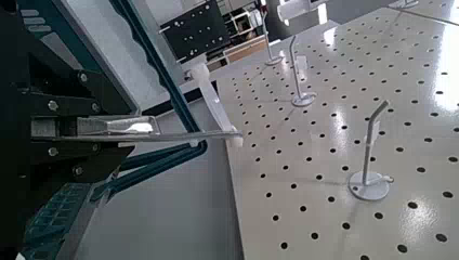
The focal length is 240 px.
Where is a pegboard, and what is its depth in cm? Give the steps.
Pixel: (196, 34)
Opposite edges: (171, 45), (222, 19)
Size in the image = sqrt((222 - 171)^2 + (45 - 19)^2) = 57 px
Actual size ≈ 113.0 cm
Distance = focal length * actual size / size in the image = 240 * 113.0 / 57 = 475.8 cm
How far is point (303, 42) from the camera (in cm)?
51.9
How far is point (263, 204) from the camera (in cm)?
25.4
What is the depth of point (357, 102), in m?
0.317
